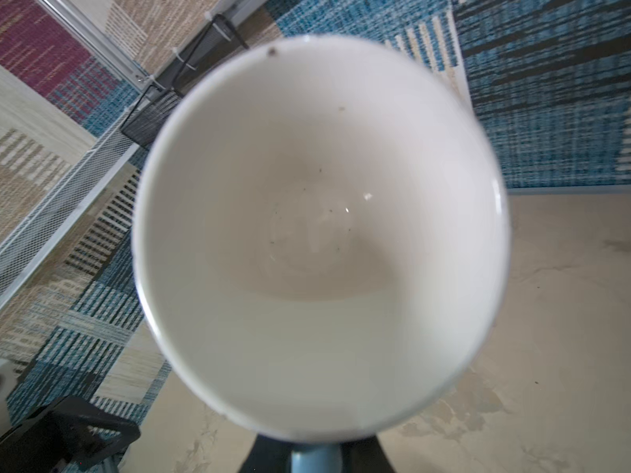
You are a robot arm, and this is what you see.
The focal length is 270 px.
Does the spot at column 31, row 213 appear deeper in the image than the spot at column 600, row 143? Answer in JSON.

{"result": true}

Find the distance between the spot at column 20, row 229 and the camera. Measure in inches. Answer in JSON.

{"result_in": 19.4}

Please report the distance between the lens and the spot at column 163, row 458. Measure in inches. Answer in JSON.

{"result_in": 21.1}

What depth would a depth sensor at the camera report for the spot at column 123, row 442? Measure in inches. Answer in JSON.

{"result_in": 9.8}

Determine whether the spot at column 49, row 49 is positioned at a distance of less than 40 in from the camera. Answer in JSON.

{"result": true}

